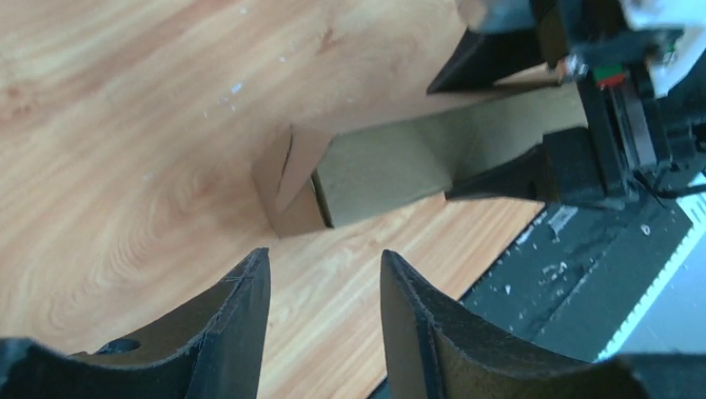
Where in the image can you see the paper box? x=379, y=171
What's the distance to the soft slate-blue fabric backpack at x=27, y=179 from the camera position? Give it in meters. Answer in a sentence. I can't spot any soft slate-blue fabric backpack.
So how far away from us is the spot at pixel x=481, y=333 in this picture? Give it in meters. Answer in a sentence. From the look of it, the spot at pixel x=481, y=333 is 0.084 meters from the camera.
